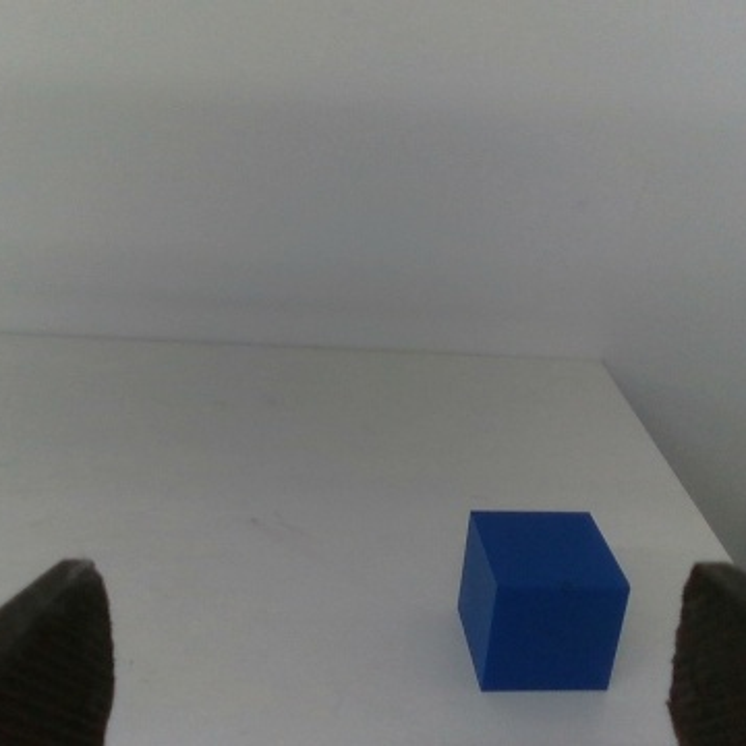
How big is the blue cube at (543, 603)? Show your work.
Physical size: about 6.7 cm
Opposite edges: (543, 512), (543, 691)
Apparent size = 691 - 512 = 179 px
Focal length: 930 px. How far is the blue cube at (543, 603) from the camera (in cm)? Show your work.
Depth = focal length * physical size / apparent size = 930 * 6.7 / 179 = 34.8 cm
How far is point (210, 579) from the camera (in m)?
0.413
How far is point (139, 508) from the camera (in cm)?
46.0
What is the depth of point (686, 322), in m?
0.652
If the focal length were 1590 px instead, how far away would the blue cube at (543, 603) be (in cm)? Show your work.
Depth = focal length * physical size / apparent size = 1590 * 6.7 / 179 = 59.5 cm
